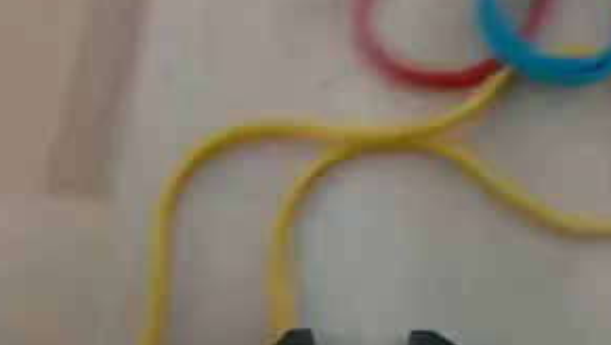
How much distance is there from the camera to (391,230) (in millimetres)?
115

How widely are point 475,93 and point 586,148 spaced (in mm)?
22

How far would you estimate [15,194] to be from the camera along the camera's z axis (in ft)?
0.36

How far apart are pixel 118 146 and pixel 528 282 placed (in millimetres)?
73

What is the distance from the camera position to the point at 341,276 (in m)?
0.11

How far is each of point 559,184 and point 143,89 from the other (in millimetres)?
74

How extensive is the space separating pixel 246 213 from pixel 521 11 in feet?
0.21

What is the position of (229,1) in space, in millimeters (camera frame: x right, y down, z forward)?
(-14, -30, 126)

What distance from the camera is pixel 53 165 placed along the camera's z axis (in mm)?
113

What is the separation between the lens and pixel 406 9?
12.9 centimetres

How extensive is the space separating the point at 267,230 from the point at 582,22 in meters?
0.07

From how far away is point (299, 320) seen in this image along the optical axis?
0.11m

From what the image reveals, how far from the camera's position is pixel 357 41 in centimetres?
12.6

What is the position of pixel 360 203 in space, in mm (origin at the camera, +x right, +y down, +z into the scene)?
(9, 5, 116)

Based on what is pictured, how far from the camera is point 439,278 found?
11.3 cm

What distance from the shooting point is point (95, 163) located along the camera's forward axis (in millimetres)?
113

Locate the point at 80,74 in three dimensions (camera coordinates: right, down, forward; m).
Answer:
(-0.039, -0.017, 0.118)

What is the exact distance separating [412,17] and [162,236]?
0.06 metres
